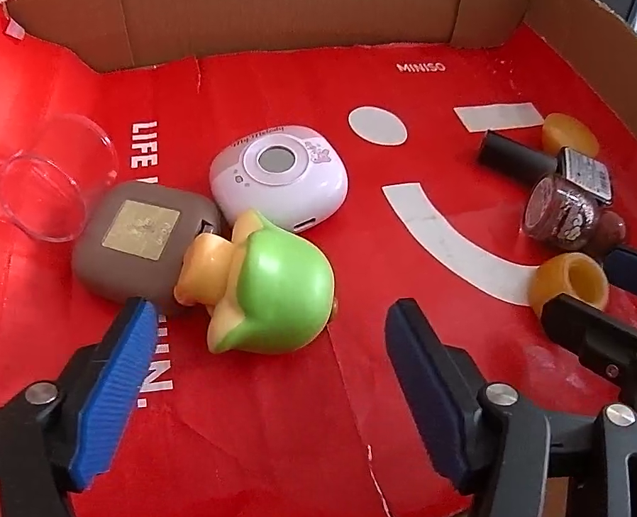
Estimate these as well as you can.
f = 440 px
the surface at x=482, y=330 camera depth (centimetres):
16.1
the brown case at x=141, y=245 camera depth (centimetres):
14.2
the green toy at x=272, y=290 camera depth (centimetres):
12.2
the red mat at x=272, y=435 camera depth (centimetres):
13.2
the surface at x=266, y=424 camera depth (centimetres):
13.3
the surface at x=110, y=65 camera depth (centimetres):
22.0
